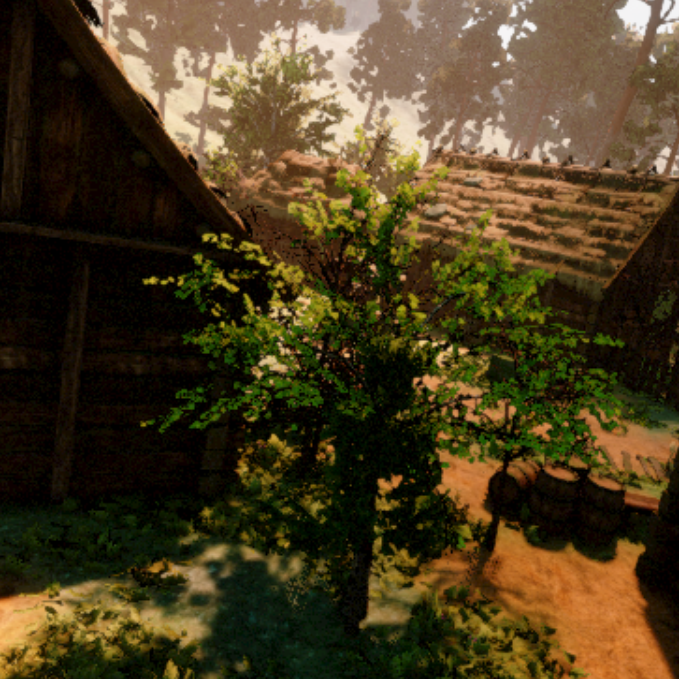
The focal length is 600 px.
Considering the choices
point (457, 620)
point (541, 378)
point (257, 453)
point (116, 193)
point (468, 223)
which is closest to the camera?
point (541, 378)

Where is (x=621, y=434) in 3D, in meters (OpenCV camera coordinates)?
(7.95, 2.65, 16.27)

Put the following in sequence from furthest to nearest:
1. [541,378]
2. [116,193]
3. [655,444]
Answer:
[655,444], [116,193], [541,378]

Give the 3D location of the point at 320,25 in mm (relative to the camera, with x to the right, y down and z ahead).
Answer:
(-1844, -34592, 64887)

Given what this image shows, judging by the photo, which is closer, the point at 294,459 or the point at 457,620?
the point at 457,620

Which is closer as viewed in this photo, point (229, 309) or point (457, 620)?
point (457, 620)

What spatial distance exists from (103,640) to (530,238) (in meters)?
21.0

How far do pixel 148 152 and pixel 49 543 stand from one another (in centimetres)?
493

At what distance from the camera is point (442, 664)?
661 centimetres

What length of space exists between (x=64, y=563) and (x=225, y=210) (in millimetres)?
4726

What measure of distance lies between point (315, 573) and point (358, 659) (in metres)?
1.44

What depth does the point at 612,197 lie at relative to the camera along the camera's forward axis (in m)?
22.7

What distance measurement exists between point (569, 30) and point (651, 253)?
50.5m

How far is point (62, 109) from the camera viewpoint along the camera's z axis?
7.60 m

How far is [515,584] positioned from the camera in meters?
8.41

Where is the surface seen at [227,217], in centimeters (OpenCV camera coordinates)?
(-147, -165, 813)

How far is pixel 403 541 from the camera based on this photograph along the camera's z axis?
6.90 m

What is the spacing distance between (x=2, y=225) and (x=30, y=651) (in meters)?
4.60

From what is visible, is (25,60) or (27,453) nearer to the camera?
(25,60)

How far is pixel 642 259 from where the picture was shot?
22235mm

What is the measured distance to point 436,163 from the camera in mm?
29746

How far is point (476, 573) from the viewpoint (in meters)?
8.53

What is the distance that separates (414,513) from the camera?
6.63 metres
